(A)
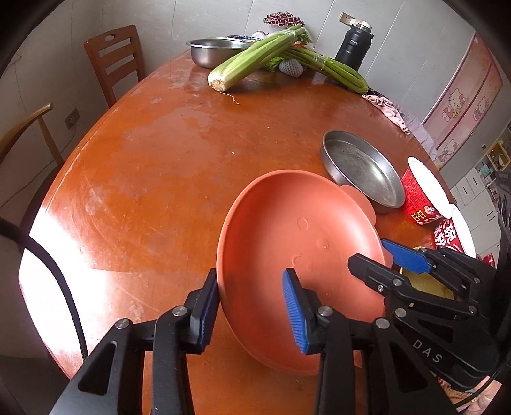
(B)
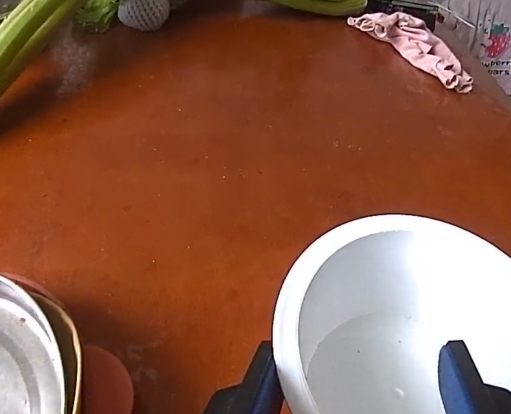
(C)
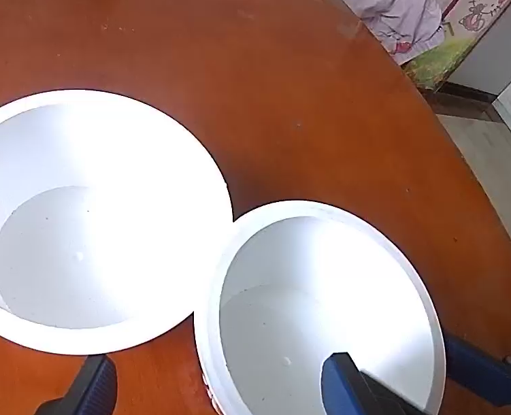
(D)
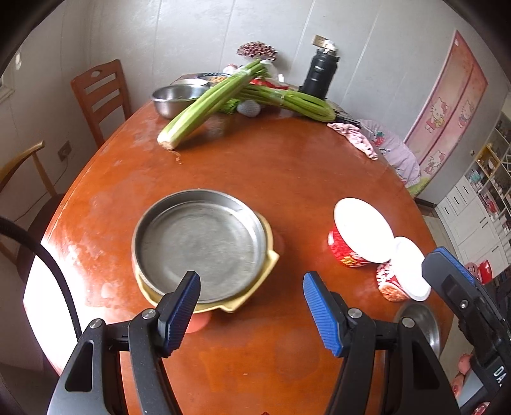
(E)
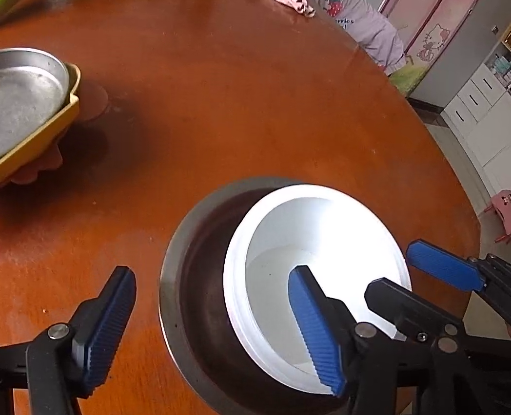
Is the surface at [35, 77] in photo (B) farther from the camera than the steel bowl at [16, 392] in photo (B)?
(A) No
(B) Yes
B

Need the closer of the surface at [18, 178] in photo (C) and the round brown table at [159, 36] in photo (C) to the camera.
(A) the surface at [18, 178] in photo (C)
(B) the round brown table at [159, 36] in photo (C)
A

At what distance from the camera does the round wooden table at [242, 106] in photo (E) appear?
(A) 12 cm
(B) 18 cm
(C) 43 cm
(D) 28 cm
D

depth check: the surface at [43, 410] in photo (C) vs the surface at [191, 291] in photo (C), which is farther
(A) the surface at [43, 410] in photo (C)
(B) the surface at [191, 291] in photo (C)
B

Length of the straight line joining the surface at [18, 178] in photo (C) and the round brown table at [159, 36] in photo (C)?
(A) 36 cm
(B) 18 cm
B

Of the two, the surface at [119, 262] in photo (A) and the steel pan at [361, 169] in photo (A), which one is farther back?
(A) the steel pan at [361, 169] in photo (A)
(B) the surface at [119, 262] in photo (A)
A

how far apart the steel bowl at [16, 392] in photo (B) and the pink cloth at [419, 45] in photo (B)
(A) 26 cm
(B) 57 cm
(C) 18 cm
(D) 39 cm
B

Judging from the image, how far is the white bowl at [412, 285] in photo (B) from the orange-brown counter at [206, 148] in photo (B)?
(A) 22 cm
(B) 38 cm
A

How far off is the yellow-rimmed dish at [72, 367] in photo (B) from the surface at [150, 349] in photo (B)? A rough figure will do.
6 cm

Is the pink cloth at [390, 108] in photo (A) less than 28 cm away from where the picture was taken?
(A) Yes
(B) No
B

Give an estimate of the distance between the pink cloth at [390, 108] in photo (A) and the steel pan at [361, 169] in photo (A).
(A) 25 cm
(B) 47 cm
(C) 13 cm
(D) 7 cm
B

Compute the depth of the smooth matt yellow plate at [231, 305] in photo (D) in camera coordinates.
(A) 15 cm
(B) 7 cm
A

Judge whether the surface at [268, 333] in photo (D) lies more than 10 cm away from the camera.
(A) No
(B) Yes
B

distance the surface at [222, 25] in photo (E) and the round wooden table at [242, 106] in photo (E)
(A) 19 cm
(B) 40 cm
A

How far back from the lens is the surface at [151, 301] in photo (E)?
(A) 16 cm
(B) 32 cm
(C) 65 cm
A

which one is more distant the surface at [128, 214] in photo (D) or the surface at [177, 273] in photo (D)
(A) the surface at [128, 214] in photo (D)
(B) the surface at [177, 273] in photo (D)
A

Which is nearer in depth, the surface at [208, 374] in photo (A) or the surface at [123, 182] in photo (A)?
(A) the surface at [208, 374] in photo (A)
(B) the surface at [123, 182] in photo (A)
A

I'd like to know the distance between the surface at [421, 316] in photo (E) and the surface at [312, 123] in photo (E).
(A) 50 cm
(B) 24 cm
B

